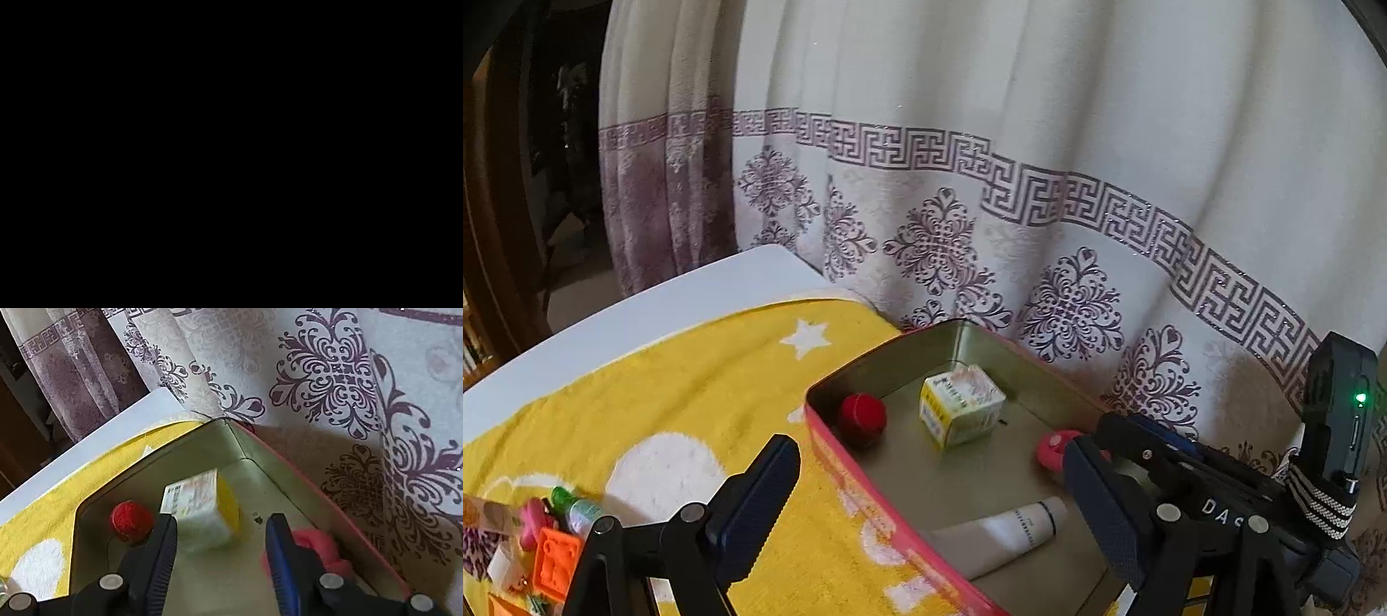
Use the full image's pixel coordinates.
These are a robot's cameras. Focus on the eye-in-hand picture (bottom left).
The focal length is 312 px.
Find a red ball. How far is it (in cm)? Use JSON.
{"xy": [131, 521], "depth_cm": 27.0}
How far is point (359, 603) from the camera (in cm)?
6.9
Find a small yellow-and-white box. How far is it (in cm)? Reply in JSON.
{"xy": [203, 511], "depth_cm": 21.7}
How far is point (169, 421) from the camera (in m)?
0.473
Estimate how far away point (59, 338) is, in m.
0.690
